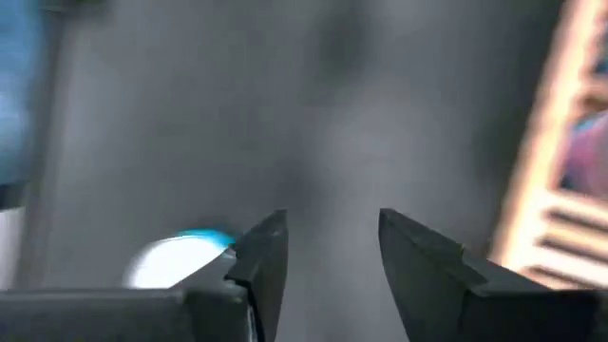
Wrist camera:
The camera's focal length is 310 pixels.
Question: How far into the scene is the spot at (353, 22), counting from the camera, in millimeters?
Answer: About 278 mm.

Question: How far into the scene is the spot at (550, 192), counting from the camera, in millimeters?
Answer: About 280 mm.

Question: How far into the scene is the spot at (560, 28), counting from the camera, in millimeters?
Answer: About 282 mm.

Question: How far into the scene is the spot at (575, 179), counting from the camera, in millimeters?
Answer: About 259 mm.

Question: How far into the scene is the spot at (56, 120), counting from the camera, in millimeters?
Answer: About 273 mm.

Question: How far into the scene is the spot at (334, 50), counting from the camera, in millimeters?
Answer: About 277 mm.

